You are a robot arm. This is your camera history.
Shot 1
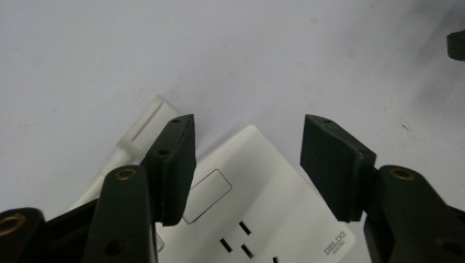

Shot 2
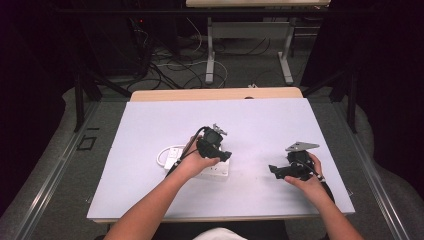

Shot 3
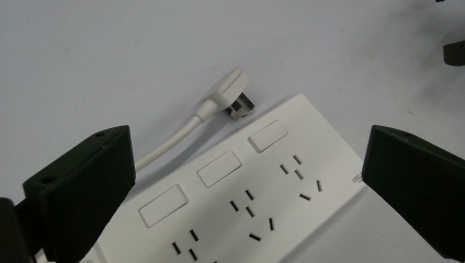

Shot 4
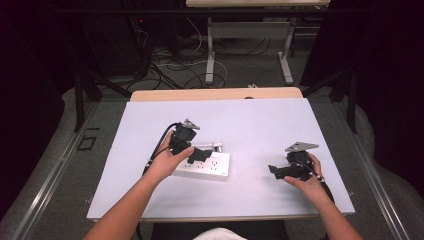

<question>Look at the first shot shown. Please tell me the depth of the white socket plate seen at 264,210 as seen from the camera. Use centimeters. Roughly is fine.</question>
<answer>Approx. 12 cm</answer>
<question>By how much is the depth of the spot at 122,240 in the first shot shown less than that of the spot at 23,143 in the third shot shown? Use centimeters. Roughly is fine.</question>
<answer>14 cm</answer>
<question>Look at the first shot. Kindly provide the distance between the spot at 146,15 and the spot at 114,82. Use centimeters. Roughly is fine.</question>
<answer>Approx. 6 cm</answer>
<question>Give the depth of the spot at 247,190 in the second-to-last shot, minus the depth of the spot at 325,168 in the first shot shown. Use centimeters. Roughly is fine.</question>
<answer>7 cm</answer>
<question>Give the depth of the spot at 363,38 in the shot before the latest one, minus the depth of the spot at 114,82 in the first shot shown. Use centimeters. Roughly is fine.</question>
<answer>9 cm</answer>
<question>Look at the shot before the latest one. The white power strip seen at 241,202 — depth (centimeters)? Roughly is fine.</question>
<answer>Approx. 16 cm</answer>
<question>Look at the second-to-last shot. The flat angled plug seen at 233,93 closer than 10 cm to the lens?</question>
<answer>No</answer>
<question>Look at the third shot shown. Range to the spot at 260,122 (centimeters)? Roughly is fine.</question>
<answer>Approx. 18 cm</answer>
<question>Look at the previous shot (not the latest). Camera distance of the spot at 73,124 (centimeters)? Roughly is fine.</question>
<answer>Approx. 20 cm</answer>
